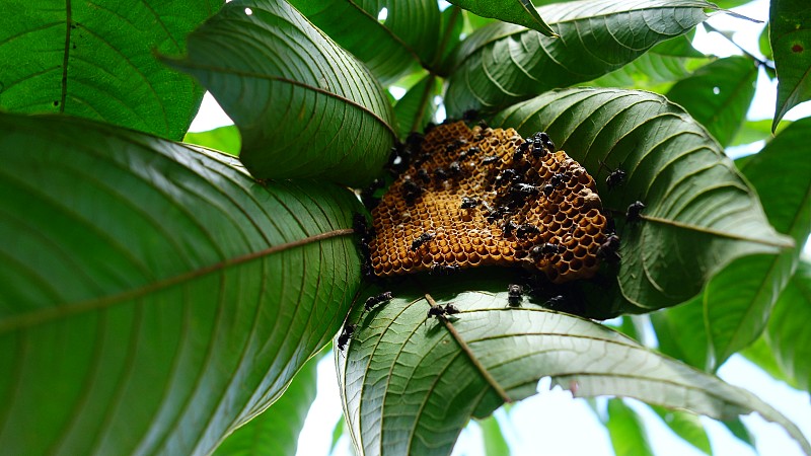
How far is the large green leaf at (x=660, y=179) from me, looking through this camera?
=> 319 mm
